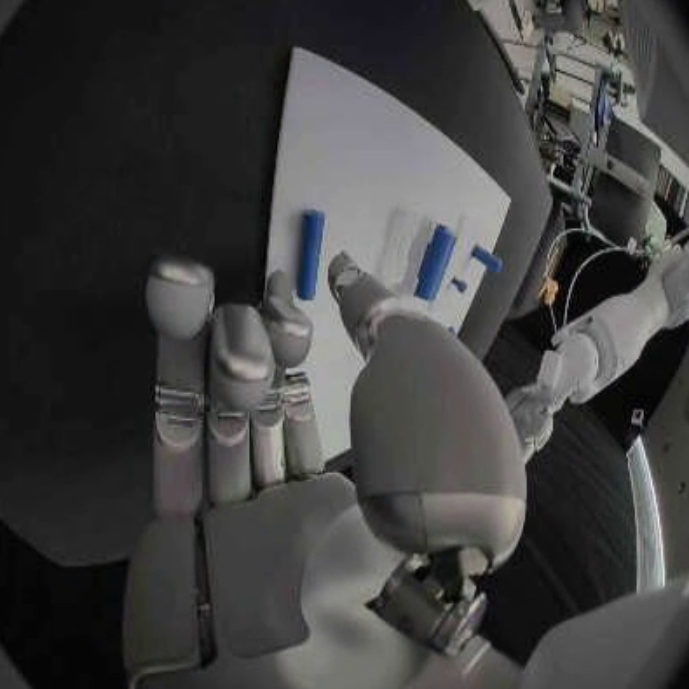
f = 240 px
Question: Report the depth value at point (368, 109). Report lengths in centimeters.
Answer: 13.3 centimeters

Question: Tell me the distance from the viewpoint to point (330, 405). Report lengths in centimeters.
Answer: 28.8 centimeters

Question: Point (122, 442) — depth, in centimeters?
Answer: 14.2 centimeters

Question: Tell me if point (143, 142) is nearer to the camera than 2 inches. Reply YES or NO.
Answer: NO

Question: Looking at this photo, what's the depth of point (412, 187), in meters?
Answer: 0.191 meters

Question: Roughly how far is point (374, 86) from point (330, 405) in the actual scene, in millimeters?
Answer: 265 millimeters

